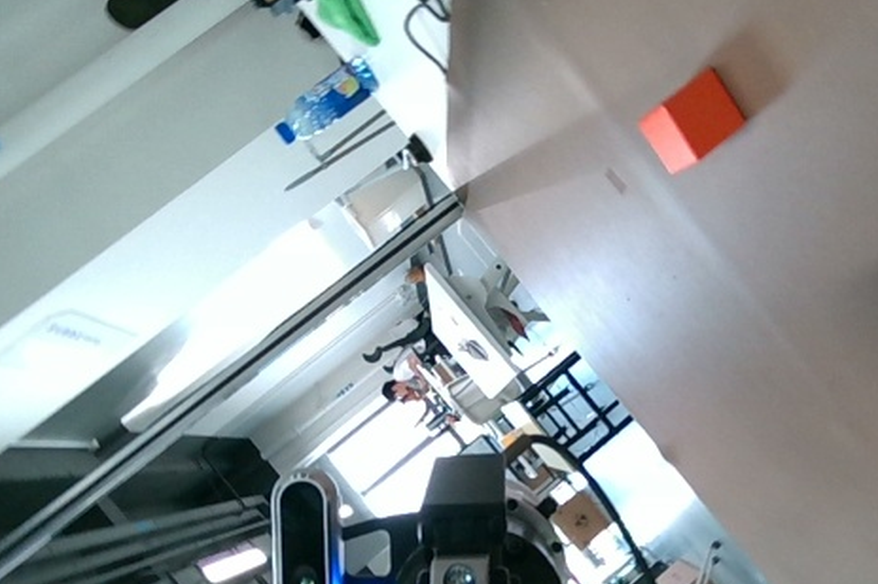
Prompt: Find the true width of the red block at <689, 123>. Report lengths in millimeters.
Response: around 64 mm

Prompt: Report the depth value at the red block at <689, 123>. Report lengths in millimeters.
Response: around 514 mm

